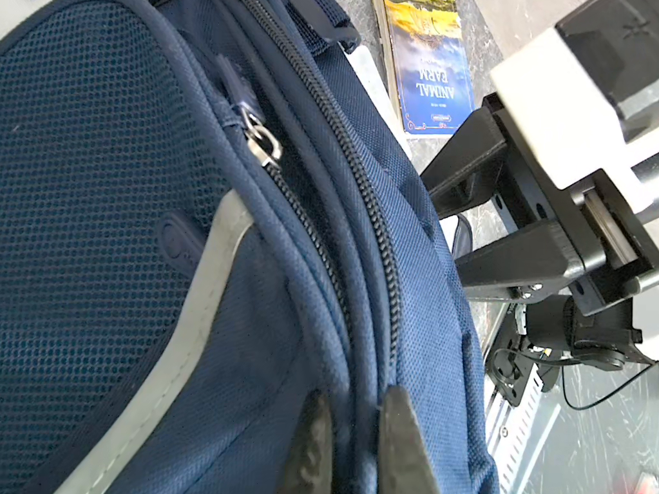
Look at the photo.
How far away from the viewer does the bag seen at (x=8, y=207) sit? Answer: 12.4 centimeters or so.
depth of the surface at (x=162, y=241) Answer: About 11.3 centimeters.
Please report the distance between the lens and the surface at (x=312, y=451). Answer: 7.1 centimeters, roughly.
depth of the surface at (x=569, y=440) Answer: About 62.2 centimeters.
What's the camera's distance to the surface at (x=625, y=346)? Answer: Looks like 42.9 centimeters.
